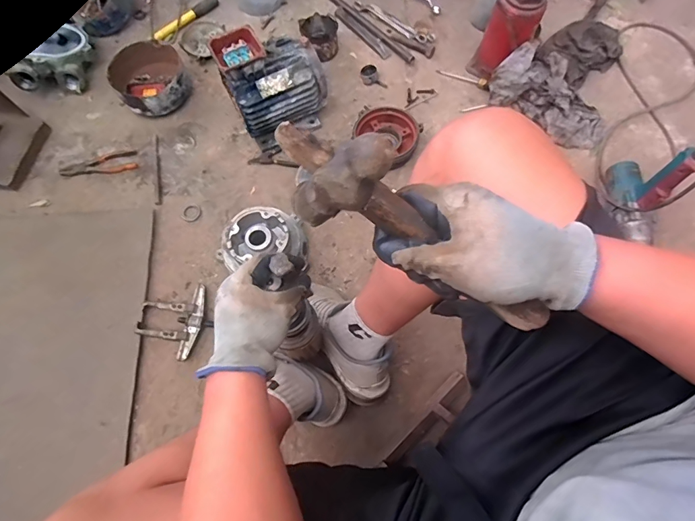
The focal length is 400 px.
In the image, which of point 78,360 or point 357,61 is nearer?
point 78,360

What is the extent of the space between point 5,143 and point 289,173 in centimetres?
75.1

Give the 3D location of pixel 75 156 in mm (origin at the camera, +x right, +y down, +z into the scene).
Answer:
(-719, -275, 1066)

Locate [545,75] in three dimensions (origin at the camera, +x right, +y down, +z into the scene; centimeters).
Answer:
(51.8, -48.4, 105.4)

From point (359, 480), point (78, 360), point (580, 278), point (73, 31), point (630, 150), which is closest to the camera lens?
point (580, 278)

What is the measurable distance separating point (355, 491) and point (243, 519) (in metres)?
0.168

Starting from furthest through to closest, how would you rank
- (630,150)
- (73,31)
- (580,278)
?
(73,31)
(630,150)
(580,278)

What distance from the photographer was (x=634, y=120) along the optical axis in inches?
42.92

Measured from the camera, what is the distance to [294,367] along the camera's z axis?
0.728m

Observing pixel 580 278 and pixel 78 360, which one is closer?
pixel 580 278

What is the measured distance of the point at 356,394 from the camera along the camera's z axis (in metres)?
0.747

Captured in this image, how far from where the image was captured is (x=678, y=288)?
0.911 ft

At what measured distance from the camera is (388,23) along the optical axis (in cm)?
120.5

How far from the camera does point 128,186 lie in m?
1.025

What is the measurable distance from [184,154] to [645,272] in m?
1.052

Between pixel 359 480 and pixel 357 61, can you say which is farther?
pixel 357 61

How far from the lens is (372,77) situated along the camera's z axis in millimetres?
1124

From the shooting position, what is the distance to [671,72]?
3.768ft

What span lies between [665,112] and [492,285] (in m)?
1.205

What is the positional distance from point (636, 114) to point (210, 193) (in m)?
1.160

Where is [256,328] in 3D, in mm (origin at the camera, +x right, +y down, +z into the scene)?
(-95, 72, 425)

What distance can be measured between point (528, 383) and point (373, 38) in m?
1.097

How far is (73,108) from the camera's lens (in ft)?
3.681
